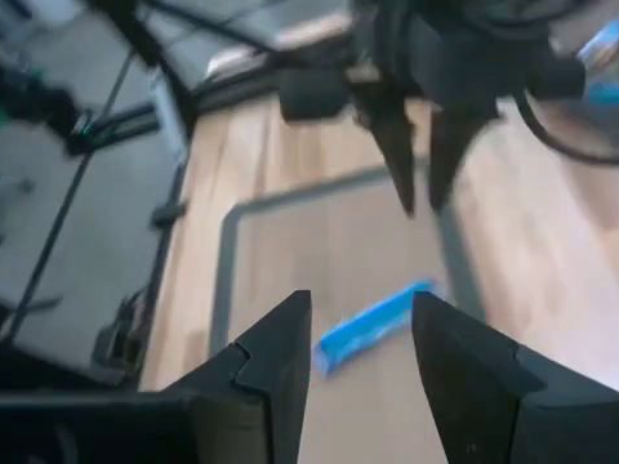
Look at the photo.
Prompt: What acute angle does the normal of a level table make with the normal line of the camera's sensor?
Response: 40 degrees

